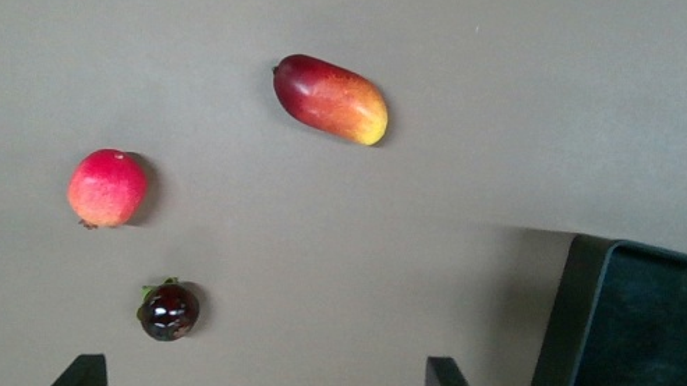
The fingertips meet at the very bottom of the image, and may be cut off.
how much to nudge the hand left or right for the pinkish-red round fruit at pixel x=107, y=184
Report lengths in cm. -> left 18.1 cm
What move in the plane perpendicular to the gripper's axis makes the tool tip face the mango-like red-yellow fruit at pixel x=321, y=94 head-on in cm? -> right 3.0 cm; up 11.2 cm
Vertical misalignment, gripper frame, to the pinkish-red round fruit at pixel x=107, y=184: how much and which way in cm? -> up 2.5 cm
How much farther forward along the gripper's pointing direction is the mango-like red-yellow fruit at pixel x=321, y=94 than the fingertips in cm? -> 35.5 cm
